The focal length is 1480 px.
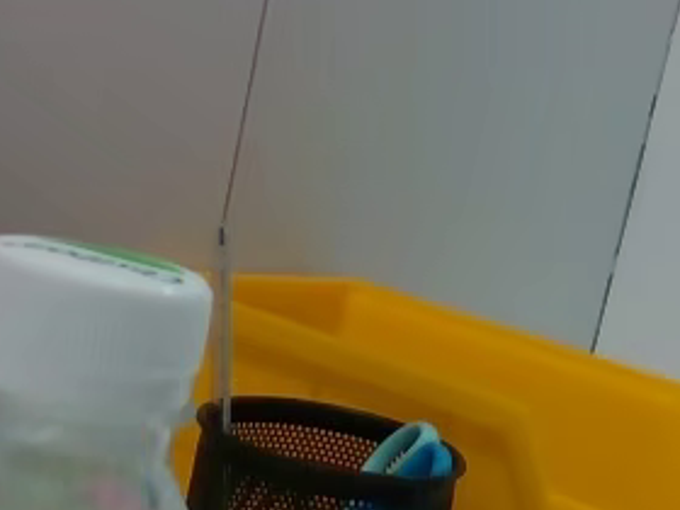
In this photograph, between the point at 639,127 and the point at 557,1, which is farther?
the point at 639,127

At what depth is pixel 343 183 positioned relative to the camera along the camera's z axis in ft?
2.226

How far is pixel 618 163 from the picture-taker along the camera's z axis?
92.1 centimetres

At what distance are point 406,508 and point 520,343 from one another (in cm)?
21.2

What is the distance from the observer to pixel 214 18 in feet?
1.912

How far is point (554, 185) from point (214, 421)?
1.482 feet

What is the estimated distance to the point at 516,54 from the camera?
2.552 feet

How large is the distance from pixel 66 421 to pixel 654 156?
0.789m

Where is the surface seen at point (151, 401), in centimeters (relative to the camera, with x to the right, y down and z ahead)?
(-2.5, 2.0, 19.7)

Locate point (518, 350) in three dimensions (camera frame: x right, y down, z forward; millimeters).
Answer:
(75, 40, 620)

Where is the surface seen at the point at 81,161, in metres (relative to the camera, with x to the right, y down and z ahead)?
(-0.092, -0.033, 0.542)

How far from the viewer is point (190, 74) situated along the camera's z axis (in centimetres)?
57.8

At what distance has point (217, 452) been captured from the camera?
430mm

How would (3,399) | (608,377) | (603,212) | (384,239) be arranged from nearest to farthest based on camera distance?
1. (3,399)
2. (608,377)
3. (384,239)
4. (603,212)

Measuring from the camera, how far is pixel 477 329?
24.98 inches

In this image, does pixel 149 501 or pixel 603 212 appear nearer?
pixel 149 501

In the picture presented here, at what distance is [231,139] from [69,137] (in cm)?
8.9

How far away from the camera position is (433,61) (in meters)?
0.716

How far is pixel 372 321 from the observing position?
666 mm

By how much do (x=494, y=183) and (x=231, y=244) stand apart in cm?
21.6

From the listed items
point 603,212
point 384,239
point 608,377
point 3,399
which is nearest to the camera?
point 3,399

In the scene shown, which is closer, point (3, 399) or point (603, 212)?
point (3, 399)

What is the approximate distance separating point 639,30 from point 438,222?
22.7cm
